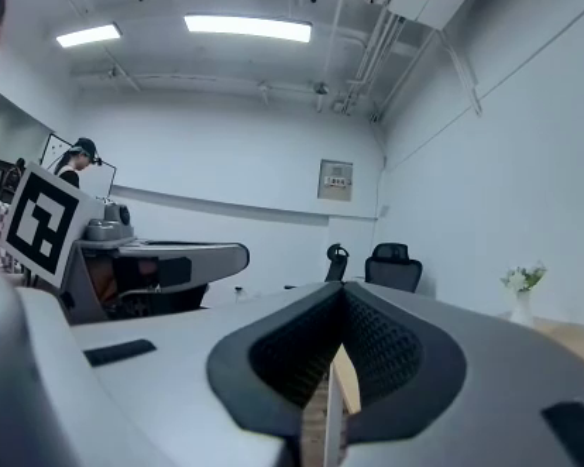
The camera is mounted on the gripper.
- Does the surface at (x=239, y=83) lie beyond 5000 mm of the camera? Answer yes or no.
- No
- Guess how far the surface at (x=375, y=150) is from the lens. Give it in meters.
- 2.74 m
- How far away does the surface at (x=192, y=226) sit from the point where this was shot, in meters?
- 2.90 m
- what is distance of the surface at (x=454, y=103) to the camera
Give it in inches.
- 45 in
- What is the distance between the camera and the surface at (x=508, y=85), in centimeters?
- 63 cm
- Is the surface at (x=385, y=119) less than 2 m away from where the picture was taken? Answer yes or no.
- No
